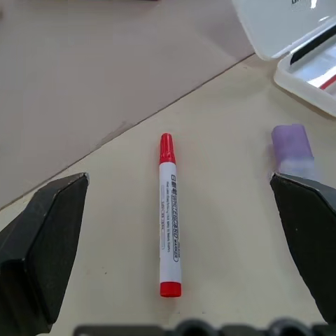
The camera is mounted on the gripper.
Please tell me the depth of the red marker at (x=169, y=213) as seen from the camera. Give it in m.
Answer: Around 0.199m
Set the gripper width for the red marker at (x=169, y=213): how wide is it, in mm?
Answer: Around 13mm
